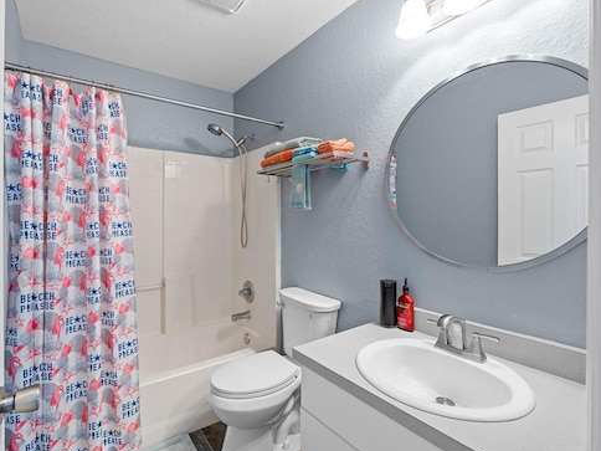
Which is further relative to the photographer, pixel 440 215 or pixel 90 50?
pixel 90 50

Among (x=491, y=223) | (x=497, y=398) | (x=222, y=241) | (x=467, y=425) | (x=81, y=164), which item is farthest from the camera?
(x=222, y=241)

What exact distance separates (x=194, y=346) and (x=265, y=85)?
2.05 metres

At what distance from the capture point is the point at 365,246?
1.55 metres

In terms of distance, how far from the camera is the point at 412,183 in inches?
53.9

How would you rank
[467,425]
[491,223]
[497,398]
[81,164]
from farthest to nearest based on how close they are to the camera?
[81,164]
[491,223]
[497,398]
[467,425]

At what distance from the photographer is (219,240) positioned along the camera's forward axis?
251cm

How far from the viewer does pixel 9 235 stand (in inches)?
47.9

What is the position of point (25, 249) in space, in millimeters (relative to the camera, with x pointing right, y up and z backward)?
(-1156, -98, -1193)

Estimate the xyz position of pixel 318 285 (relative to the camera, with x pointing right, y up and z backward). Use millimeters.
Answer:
(96, -347, -1795)

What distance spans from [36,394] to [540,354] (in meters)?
1.33

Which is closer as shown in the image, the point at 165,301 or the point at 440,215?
the point at 440,215

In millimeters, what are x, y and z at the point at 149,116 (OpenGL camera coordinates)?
(-1145, 825, -2214)

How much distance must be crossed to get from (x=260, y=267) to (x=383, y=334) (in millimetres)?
1105

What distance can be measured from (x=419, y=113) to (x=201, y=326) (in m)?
2.08

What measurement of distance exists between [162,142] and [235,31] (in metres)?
0.99

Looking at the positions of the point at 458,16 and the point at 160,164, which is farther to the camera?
the point at 160,164

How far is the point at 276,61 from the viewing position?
6.96 feet

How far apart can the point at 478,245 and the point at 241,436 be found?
1.37 metres

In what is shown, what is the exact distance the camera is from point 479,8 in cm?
116

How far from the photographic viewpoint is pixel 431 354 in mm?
1110

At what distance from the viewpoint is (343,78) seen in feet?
5.42

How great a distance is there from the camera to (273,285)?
202 cm
